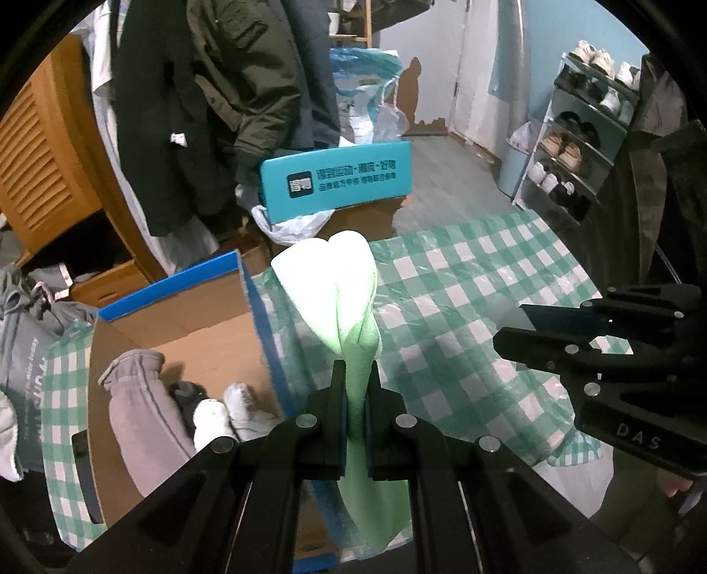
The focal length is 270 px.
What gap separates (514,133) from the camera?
101.9 cm

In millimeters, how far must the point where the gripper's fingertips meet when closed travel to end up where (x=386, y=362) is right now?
209

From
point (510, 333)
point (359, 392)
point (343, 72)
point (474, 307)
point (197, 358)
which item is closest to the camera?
point (359, 392)

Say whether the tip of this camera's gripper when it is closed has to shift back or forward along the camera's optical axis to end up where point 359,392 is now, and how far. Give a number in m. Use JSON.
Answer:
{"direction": "back", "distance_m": 0.037}

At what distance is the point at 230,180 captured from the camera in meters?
0.53

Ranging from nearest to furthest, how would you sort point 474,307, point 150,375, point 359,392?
point 359,392 < point 150,375 < point 474,307

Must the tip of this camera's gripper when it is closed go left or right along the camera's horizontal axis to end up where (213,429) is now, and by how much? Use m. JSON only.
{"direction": "left", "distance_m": 0.136}

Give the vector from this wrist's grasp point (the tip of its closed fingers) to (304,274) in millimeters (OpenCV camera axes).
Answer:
(-24, -46, 4)

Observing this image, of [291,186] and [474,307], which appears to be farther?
[291,186]

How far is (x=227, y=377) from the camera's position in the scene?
306 millimetres

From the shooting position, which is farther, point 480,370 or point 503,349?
point 480,370

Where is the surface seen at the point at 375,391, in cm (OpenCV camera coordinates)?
(0.9, 3.5, 9.5)

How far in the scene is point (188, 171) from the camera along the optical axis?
0.46 meters

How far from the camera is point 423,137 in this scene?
1.57 m

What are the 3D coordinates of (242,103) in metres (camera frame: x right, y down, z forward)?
(-0.240, -0.426, 0.445)

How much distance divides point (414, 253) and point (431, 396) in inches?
8.88

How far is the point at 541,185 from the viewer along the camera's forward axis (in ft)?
3.10

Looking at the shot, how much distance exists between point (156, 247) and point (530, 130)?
161.3 cm

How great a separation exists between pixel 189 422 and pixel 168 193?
0.46m

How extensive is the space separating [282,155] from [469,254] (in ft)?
1.34

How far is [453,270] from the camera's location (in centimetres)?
41.8

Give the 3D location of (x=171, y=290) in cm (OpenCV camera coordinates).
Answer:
(-21.0, -0.9, 26.5)

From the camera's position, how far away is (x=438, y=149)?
58.12 inches

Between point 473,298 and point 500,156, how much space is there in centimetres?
155.8

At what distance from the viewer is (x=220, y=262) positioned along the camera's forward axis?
10.59 inches

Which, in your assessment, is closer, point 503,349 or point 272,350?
point 503,349

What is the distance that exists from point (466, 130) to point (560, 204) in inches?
38.68
